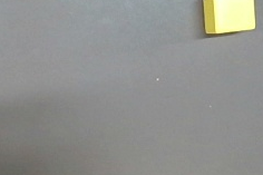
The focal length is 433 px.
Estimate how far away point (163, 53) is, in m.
0.58
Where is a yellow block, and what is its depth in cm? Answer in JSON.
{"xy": [231, 12], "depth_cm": 52.7}
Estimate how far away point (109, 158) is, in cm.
60.9
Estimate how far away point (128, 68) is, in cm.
58.8
